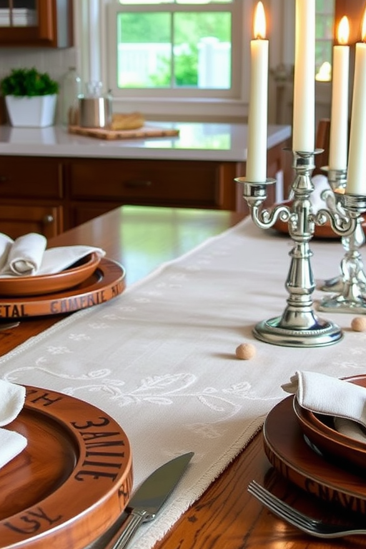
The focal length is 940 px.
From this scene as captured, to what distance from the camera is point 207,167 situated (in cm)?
334

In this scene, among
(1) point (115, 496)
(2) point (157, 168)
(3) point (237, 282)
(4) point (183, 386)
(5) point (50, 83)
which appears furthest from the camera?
(5) point (50, 83)

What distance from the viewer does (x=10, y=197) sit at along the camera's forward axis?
359cm

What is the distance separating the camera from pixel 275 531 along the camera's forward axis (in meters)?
0.81

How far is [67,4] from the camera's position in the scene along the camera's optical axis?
13.3ft

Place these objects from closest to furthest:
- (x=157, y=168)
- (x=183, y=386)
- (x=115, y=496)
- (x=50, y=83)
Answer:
(x=115, y=496)
(x=183, y=386)
(x=157, y=168)
(x=50, y=83)

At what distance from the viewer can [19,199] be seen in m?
3.58

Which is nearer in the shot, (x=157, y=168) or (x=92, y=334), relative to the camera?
(x=92, y=334)

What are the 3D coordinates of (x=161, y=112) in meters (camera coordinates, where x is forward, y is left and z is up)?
(4.31, 0.10, 0.75)

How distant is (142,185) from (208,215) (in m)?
1.23

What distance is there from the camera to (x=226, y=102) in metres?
4.22

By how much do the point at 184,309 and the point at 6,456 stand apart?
69 centimetres

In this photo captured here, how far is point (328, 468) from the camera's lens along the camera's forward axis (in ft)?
2.76

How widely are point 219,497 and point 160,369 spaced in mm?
339

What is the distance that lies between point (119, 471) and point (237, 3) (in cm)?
362

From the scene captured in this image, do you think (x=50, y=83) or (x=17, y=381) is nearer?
(x=17, y=381)

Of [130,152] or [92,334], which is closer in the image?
[92,334]

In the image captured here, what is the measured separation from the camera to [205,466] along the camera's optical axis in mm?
925

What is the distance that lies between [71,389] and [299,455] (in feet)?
1.14

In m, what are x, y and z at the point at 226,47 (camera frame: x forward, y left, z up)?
(4.22, -0.20, 1.02)

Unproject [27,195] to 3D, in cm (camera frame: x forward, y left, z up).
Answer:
(356, 59, 30)

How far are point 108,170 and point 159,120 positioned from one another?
0.93 metres

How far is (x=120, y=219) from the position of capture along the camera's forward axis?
218 cm
